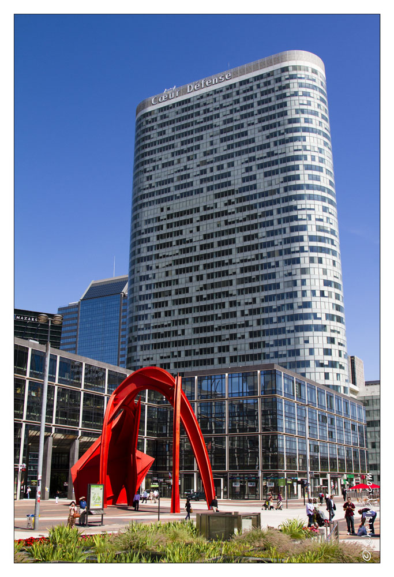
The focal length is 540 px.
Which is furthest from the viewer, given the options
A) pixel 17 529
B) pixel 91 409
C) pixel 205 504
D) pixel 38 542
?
pixel 91 409

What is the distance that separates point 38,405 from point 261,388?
3121 centimetres

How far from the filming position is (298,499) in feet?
246

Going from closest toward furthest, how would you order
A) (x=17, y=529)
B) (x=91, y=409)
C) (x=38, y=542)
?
(x=38, y=542) < (x=17, y=529) < (x=91, y=409)

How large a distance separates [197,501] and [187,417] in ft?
106

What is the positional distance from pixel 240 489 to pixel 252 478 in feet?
8.27

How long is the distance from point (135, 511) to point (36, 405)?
25.8m

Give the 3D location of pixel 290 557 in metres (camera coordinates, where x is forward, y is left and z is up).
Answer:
(15.91, -2.78, -7.97)

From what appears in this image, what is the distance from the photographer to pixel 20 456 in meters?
58.6

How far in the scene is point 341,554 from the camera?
15.5 meters

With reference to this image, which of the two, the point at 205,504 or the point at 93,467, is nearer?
the point at 93,467

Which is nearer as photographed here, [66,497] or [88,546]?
[88,546]

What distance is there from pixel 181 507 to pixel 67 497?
783 inches

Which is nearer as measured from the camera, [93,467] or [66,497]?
[93,467]

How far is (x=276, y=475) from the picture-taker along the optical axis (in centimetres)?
7388

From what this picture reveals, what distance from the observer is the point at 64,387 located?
6756 cm

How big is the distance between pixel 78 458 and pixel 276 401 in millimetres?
27993

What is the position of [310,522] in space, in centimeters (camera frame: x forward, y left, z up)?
(2719, -577, -1187)

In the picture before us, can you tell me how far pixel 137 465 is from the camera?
140 ft

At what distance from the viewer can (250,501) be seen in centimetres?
7169

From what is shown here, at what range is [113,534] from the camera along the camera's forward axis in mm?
18047

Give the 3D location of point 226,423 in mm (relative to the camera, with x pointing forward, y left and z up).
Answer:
(79188, -4347, -19904)

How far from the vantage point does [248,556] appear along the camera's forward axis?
1639 centimetres
